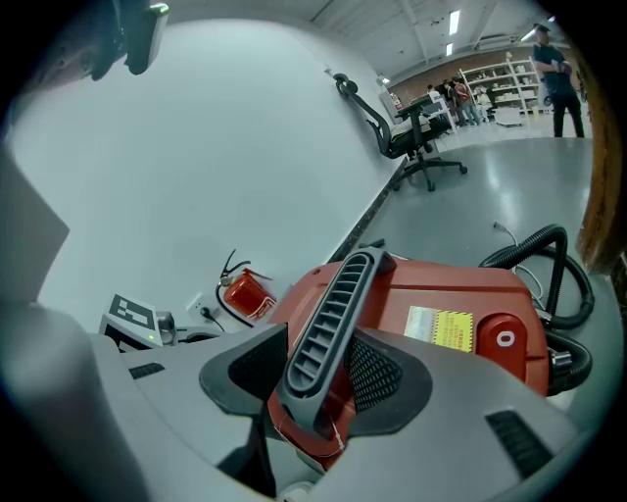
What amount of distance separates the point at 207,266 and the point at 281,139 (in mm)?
691

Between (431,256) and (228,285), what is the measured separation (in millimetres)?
840

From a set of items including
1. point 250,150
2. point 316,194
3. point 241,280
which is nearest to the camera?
point 241,280

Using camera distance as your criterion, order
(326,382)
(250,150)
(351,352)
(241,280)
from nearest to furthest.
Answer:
(326,382) < (351,352) < (241,280) < (250,150)

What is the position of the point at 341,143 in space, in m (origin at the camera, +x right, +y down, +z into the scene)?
(0.186, -0.772, 0.905)

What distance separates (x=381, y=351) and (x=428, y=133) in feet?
4.41

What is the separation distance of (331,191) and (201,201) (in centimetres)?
68.5

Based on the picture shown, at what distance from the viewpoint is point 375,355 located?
68 millimetres

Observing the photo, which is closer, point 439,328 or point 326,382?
point 326,382

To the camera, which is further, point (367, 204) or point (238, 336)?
point (367, 204)

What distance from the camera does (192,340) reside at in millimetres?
153

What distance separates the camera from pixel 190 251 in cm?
44.7

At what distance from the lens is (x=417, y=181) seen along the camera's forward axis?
45.64 inches

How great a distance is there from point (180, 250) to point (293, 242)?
47.9 cm

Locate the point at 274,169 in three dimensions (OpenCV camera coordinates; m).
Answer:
(-0.192, -0.394, 0.634)

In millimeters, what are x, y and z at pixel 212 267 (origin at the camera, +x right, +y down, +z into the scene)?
(-396, 58, 498)

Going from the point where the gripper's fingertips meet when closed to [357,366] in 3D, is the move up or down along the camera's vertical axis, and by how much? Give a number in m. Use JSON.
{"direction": "down", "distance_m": 0.024}

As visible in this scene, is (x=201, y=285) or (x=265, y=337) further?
(x=201, y=285)

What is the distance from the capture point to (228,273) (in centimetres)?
45.3

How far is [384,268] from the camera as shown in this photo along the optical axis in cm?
12.7

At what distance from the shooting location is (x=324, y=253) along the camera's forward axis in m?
0.84

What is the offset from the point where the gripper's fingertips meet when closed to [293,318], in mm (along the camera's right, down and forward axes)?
(-15, 15, 37)

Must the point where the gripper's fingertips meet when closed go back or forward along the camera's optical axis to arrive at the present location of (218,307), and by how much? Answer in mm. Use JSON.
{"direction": "forward", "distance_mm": 400}

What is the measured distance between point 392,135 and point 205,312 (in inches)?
60.62

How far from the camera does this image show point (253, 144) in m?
0.56

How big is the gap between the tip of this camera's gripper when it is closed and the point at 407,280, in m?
0.09

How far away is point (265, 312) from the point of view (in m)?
0.48
